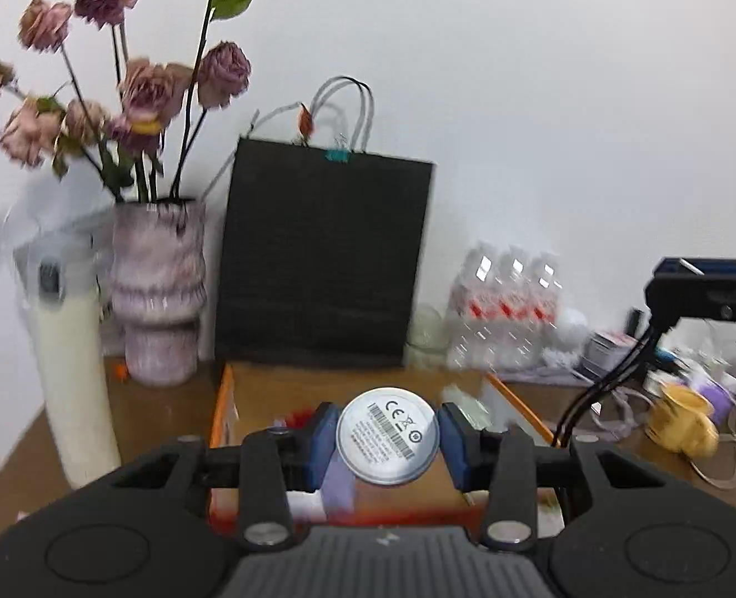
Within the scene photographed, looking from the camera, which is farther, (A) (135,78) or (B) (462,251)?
(B) (462,251)

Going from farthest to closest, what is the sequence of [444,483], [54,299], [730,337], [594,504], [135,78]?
1. [730,337]
2. [444,483]
3. [135,78]
4. [54,299]
5. [594,504]

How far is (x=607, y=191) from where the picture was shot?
0.676m

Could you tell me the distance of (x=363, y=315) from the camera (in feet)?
1.752

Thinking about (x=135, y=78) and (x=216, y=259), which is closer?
(x=135, y=78)

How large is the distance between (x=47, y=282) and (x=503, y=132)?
63.7 centimetres

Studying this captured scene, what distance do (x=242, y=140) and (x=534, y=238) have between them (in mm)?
497

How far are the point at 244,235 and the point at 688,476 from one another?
68.1 cm

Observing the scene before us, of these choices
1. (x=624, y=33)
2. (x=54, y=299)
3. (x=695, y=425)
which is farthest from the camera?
(x=624, y=33)

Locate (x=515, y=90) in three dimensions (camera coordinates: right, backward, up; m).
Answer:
(0.236, -0.589, 0.344)

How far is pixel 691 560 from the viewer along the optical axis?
0.127ft

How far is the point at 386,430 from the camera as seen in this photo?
142 millimetres

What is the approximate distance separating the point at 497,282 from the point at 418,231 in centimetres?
21.3

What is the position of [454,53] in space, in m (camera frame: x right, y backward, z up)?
(0.128, -0.553, 0.383)

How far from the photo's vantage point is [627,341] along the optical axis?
28.82 inches

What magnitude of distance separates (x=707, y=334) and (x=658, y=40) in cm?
74.7

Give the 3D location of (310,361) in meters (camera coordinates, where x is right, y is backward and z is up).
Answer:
(-0.075, -0.538, -0.081)

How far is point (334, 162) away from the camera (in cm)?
49.1

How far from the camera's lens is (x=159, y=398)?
1.561ft

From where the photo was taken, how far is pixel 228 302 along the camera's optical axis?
1.626 feet

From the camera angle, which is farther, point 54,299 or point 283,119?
point 283,119

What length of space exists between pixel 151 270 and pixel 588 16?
83.7 cm

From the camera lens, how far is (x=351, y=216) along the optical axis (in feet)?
1.653
